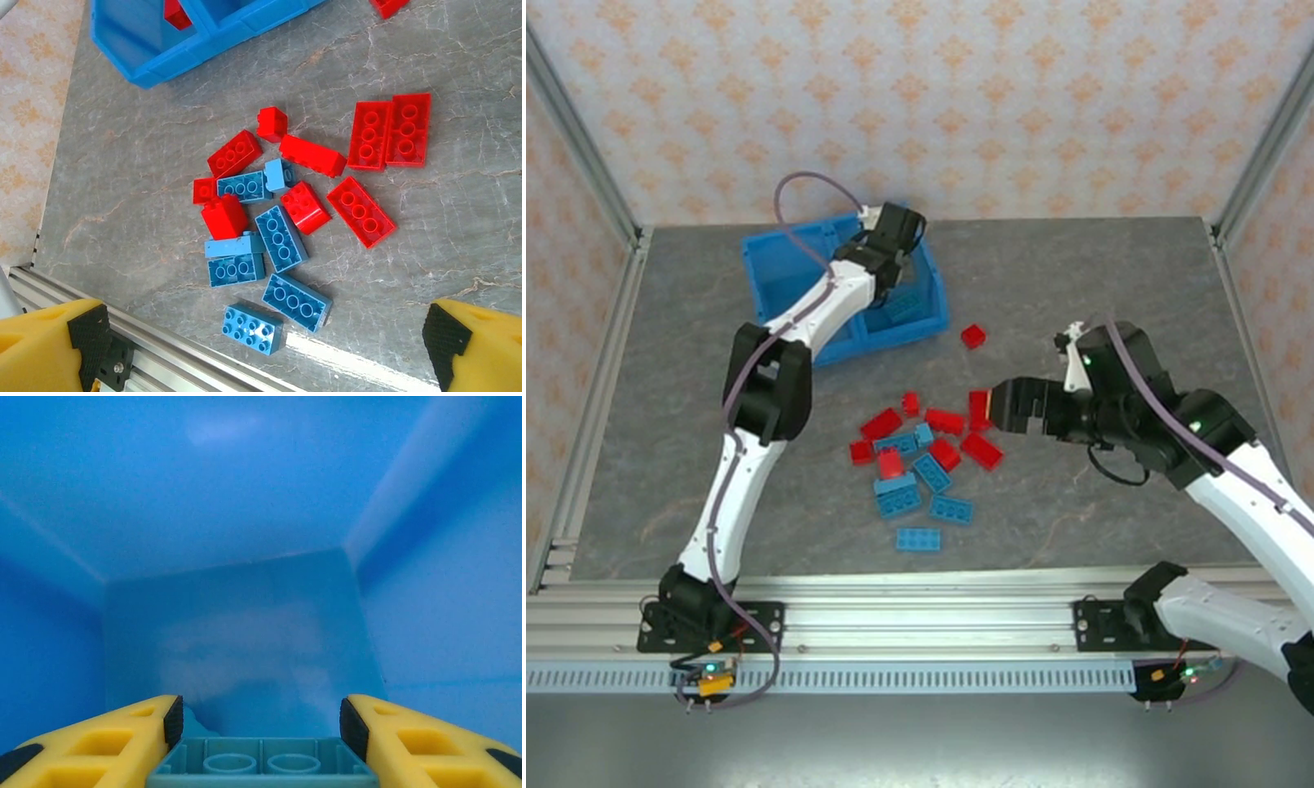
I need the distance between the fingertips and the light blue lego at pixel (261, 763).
1.5 cm
